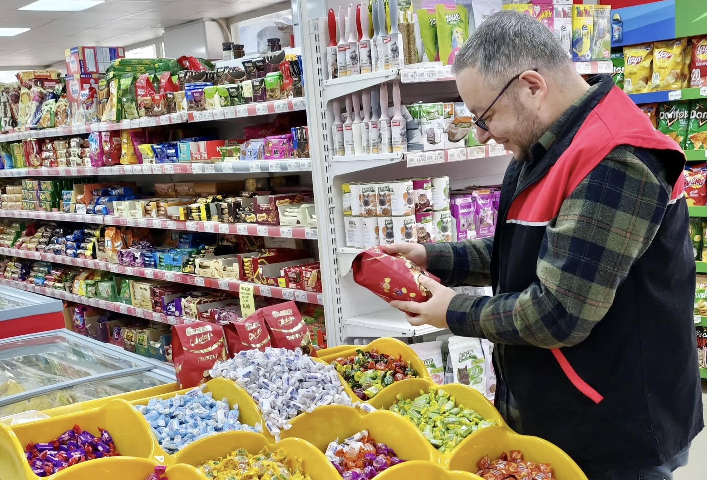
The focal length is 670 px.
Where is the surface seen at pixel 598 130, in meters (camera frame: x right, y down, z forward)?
(0.49, -0.22, 1.34)

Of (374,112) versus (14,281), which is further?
(14,281)

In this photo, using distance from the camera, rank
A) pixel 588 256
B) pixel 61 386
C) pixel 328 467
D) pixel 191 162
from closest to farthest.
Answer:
pixel 588 256 → pixel 328 467 → pixel 61 386 → pixel 191 162

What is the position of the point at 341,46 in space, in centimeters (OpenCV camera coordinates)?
(-5, -88, 302)

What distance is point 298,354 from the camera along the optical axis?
2.09 meters

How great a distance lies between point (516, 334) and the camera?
4.61ft

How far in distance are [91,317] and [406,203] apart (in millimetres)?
4176

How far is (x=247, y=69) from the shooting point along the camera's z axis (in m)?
3.84

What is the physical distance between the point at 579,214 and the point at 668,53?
357cm

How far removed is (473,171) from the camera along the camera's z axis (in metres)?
3.77

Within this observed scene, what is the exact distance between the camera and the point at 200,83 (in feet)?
13.5

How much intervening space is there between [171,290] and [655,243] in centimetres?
416

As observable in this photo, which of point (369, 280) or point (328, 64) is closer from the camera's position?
point (369, 280)

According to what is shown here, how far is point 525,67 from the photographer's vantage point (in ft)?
4.55

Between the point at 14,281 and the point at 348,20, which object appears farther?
the point at 14,281

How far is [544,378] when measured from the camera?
150cm

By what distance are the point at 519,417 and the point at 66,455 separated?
3.82 ft

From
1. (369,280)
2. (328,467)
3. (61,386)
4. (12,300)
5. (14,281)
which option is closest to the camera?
(328,467)

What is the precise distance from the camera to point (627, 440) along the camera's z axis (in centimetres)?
144

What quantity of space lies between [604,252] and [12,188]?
6.78m

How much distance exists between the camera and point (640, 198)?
4.25ft

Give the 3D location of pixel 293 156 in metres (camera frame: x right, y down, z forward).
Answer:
(-0.32, -0.45, 3.58)

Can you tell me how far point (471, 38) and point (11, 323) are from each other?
2.80m
